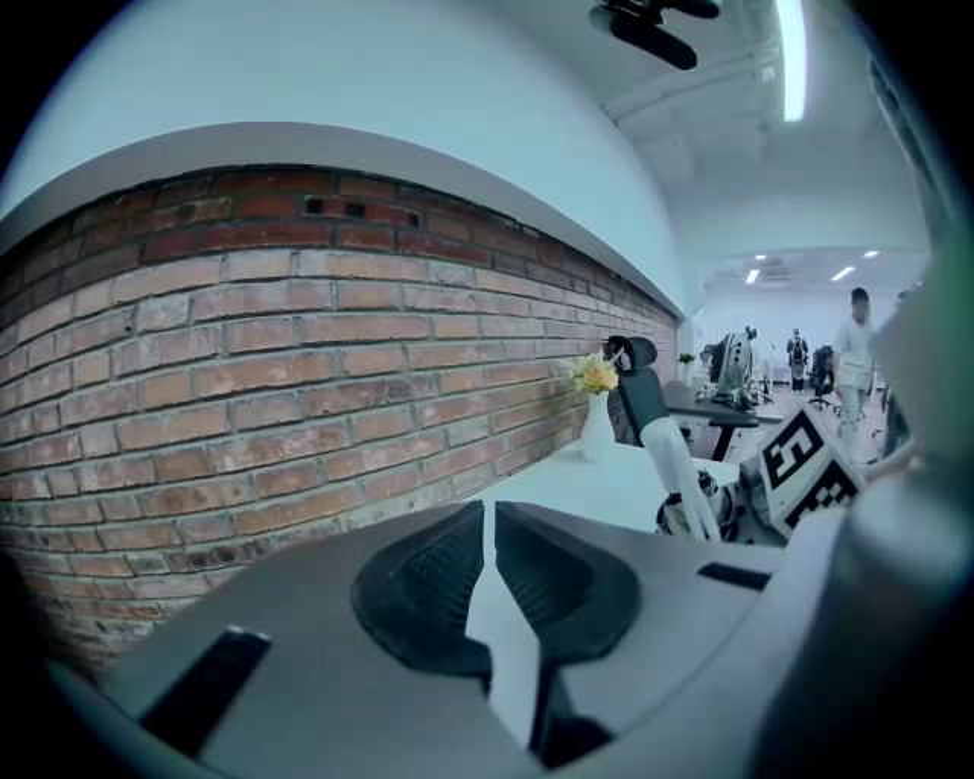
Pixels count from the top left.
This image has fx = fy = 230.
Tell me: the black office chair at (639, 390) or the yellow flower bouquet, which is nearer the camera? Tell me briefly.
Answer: The yellow flower bouquet is closer.
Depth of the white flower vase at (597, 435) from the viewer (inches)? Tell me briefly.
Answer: Around 24.3 in.
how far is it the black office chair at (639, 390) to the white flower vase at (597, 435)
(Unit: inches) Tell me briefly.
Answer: Best guess: 15.0 in.
